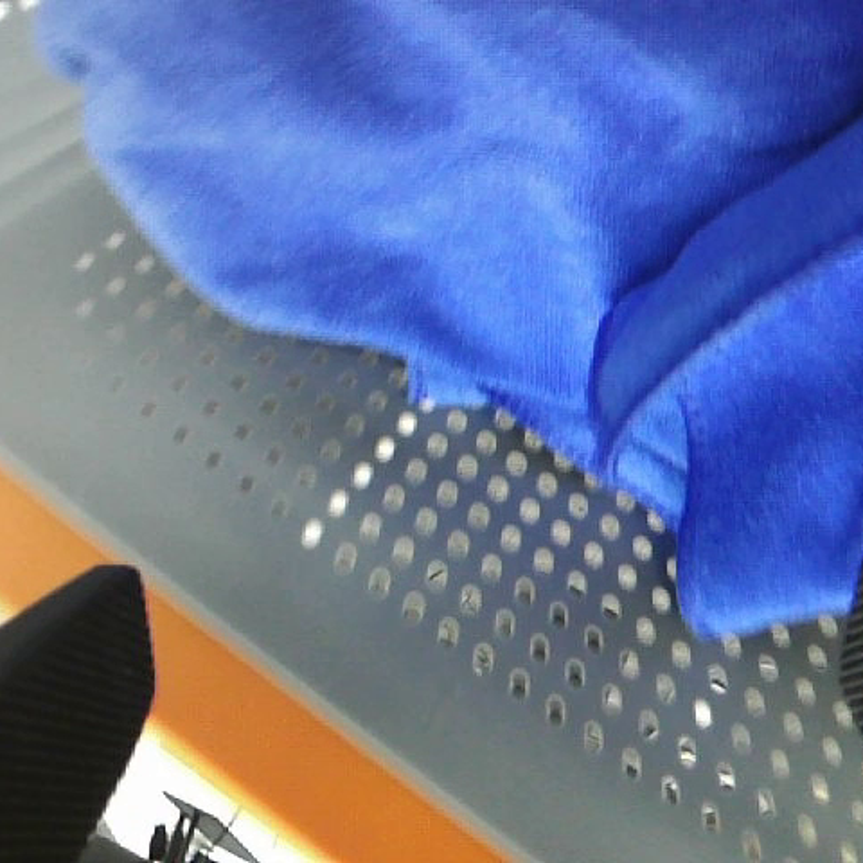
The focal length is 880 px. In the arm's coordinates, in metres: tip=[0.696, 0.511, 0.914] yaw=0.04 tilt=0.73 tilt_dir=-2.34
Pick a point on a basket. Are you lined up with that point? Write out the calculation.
Basket: pixel (520, 610)
Spot straight below the gripper: (687, 354)
Offset right in the image ≈ -0.021 m
Offset up in the image ≈ -0.087 m
Image right, in the arm's axes = (cos(yaw), sin(yaw)) = (cos(0.04), sin(0.04)) = (0.999, 0.040)
Image up, in the arm's axes = (-sin(yaw), cos(yaw)) = (-0.040, 0.999)
Move = offset right × image right + offset up × image up = -0.021 × (0.999, 0.040) + (-0.087) × (-0.040, 0.999) = (-0.017, -0.088) m
New position = tip + move = (0.696, 0.511) + (-0.017, -0.088) = (0.679, 0.423) m
Distance to move = √((-0.017)² + (-0.088)²) = 0.090 m
Lined up (within 0.02 m)? 0.090 ≥ 0.02, so no
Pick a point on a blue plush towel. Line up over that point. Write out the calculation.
Blue plush towel: pixel (646, 232)
Spot straight below the gripper: (687, 354)
Offset right in the image ≈ -0.025 m
Offset up in the image ≈ -0.009 m (measured parallel to the ground, though from here the point appears above the landing spot)
Image right, in the arm's axes = (cos(yaw), sin(yaw)) = (cos(0.04), sin(0.04)) = (0.999, 0.040)
Image up, in the arm's axes = (-sin(yaw), cos(yaw)) = (-0.040, 0.999)
Move = offset right × image right + offset up × image up = -0.025 × (0.999, 0.040) + (-0.009) × (-0.040, 0.999) = (-0.025, -0.010) m
New position = tip + move = (0.696, 0.511) + (-0.025, -0.010) = (0.671, 0.501) m
Distance to move = √((-0.025)² + (-0.010)²) = 0.027 m
Lined up before moving (within 0.02 m)? 0.027 ≥ 0.02, so no
